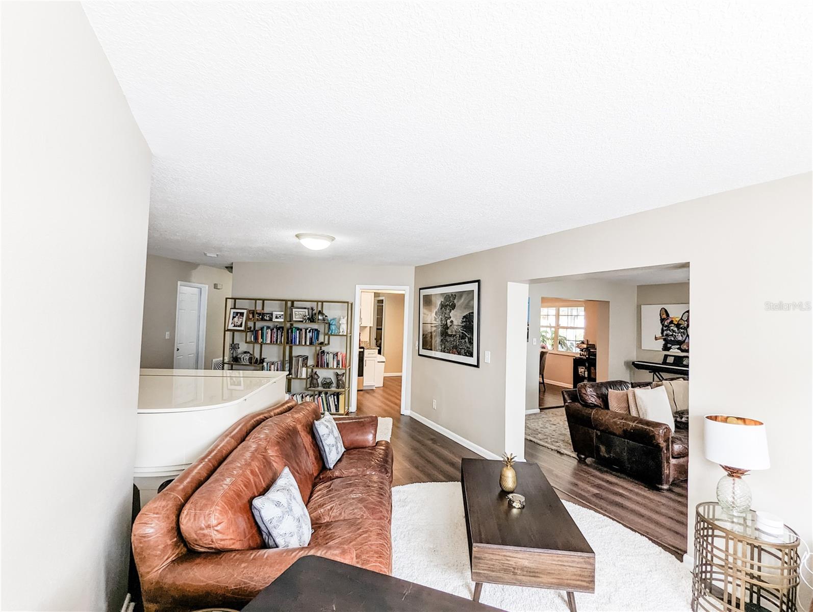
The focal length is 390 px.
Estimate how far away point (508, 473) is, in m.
2.60
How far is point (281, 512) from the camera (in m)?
1.77
